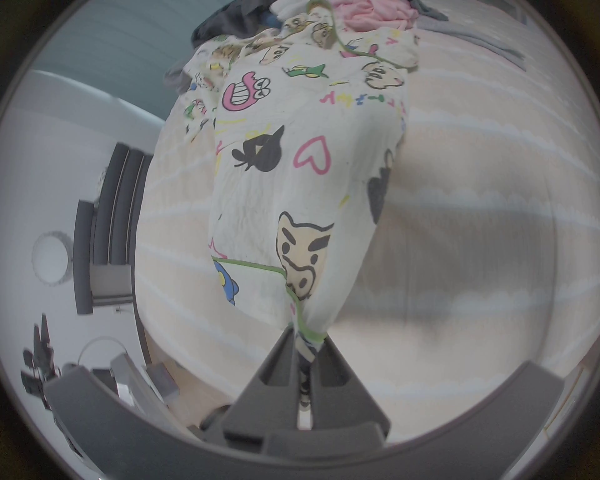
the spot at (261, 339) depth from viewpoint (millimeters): 139
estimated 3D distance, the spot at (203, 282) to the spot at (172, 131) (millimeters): 439
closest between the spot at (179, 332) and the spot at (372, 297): spot at (372, 297)
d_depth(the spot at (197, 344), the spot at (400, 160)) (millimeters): 70
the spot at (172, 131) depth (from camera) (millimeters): 313
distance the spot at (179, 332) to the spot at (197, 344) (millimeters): 55
